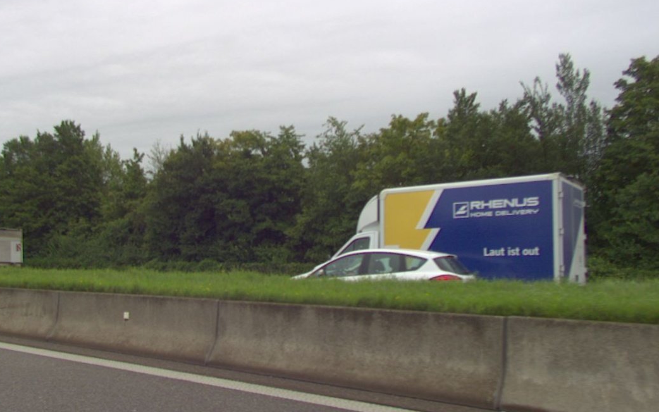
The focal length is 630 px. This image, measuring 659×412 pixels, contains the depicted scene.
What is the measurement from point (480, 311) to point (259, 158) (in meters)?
44.8

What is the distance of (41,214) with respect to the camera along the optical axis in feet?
200

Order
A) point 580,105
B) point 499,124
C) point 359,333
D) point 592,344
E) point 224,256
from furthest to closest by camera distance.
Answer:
point 224,256
point 499,124
point 580,105
point 359,333
point 592,344

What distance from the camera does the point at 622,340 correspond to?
5.65 m

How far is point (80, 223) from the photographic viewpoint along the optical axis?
60.8 metres

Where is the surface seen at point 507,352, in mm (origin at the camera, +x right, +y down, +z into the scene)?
(1575, 1291, 6038)

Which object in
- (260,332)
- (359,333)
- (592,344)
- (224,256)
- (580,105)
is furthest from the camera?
(224,256)

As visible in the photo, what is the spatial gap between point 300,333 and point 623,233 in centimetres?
880

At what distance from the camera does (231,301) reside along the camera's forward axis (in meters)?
7.81

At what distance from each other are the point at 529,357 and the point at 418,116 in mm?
39629

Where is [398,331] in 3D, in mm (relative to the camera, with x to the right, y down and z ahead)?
(686, 1259, 6646)

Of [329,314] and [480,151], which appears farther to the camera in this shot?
[480,151]

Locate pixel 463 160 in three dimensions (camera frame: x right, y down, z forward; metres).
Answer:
(7.55, -2.52, 38.81)

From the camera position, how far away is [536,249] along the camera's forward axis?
38.5ft

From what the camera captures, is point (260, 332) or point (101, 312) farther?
point (101, 312)

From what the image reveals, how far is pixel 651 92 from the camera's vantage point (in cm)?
3678

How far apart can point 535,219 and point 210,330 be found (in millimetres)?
8820

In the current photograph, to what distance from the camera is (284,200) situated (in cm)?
4653

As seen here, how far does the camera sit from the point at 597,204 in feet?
45.5

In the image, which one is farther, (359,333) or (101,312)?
(101,312)

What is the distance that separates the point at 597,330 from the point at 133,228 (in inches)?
2208

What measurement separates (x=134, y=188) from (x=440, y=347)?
58.6m

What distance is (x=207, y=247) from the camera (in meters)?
48.9
